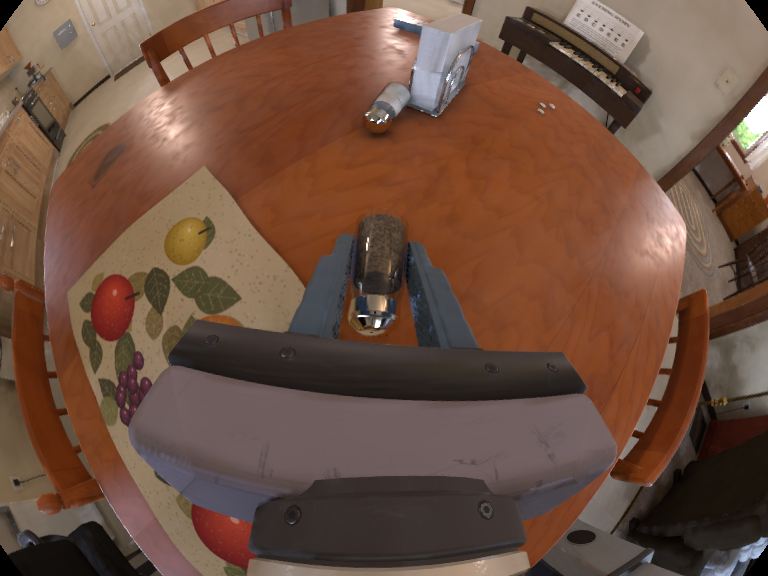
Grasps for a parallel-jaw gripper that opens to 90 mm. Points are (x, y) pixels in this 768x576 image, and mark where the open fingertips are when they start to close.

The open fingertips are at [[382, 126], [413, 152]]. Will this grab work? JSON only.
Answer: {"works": false, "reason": "finger_hits_object"}

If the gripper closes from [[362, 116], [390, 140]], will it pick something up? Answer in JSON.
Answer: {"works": true}

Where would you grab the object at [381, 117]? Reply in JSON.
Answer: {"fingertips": [[353, 122], [400, 131]]}

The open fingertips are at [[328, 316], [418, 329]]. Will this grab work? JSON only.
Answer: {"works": true}

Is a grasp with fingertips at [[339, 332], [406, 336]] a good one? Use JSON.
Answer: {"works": true}

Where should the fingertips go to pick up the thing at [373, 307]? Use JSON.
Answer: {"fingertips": [[372, 355], [374, 292]]}

